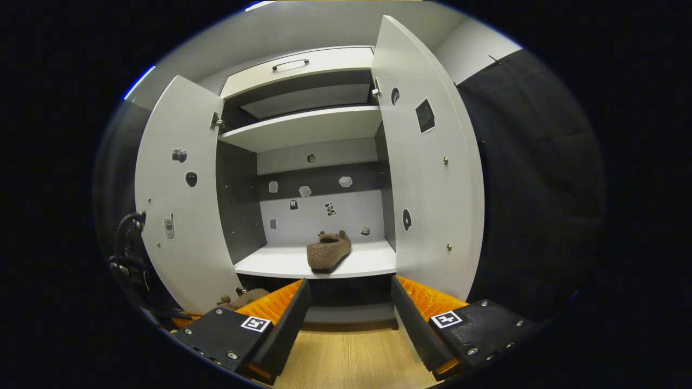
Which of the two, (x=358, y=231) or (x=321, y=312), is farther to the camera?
(x=358, y=231)

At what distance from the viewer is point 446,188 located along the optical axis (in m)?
0.174

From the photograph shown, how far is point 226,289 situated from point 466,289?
55.7 centimetres

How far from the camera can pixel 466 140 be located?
12.4 centimetres

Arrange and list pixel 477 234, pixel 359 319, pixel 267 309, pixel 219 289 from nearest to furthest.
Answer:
pixel 267 309 → pixel 477 234 → pixel 219 289 → pixel 359 319

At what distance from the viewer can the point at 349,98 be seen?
60.2 cm

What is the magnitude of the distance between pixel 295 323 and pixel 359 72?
61.6 centimetres

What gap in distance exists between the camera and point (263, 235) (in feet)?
2.339

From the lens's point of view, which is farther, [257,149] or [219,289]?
[257,149]

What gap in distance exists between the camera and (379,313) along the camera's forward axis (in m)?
0.451

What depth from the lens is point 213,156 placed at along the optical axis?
1.251ft

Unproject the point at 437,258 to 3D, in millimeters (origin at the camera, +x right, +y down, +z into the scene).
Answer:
(123, 93, 201)

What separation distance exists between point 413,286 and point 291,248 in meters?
0.637

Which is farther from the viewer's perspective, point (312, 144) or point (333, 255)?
point (312, 144)

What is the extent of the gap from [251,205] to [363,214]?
489mm

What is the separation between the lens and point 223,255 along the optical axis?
385 mm

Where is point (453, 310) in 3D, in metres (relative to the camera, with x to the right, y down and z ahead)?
(0.065, 0.077, 0.069)

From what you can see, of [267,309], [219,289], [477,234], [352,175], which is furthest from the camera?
[352,175]

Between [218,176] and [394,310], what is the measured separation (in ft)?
2.445

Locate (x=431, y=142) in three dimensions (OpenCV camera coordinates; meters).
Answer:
(0.106, -0.080, 0.190)

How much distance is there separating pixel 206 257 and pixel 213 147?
0.351 meters

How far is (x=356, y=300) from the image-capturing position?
54.5 cm

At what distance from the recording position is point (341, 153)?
72.9 centimetres
